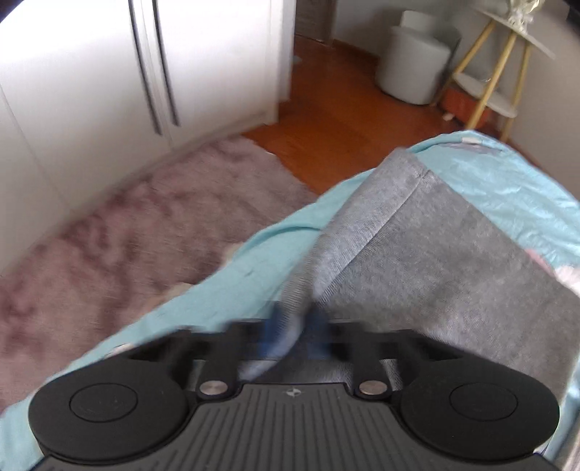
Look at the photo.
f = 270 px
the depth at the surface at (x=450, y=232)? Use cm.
Estimated at 17.1 cm.
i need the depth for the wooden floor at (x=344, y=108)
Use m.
That's 1.203 m.
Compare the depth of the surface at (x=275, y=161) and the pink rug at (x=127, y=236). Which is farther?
The surface at (x=275, y=161).
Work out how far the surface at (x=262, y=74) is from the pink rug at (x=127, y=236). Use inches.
Looks like 29.9 in.
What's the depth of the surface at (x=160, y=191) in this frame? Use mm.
Estimated at 820 mm.
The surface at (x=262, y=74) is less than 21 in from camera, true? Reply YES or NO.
NO.
